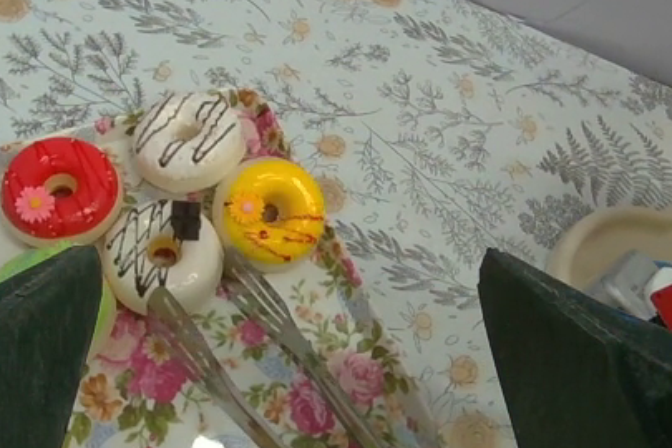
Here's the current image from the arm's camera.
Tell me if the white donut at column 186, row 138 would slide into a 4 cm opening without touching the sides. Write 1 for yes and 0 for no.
0
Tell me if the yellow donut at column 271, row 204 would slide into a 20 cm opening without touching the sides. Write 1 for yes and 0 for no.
1
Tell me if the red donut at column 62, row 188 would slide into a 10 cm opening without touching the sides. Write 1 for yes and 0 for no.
1
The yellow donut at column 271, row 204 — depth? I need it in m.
Approx. 0.391 m.
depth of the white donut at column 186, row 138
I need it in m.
Approx. 0.399 m.
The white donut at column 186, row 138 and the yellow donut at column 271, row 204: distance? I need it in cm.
Approx. 6.6 cm.
